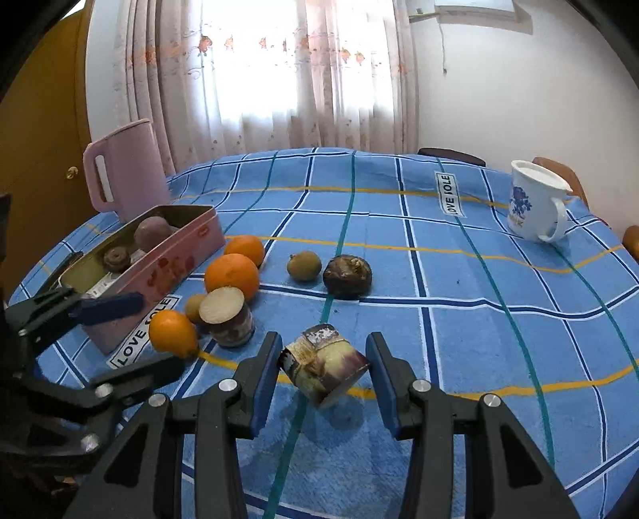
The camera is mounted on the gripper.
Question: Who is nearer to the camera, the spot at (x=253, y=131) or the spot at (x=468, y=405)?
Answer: The spot at (x=468, y=405) is closer.

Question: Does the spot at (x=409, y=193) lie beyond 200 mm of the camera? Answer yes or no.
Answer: Yes.

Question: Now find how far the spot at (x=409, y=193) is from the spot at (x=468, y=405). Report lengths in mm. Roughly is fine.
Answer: Looks like 345 mm.

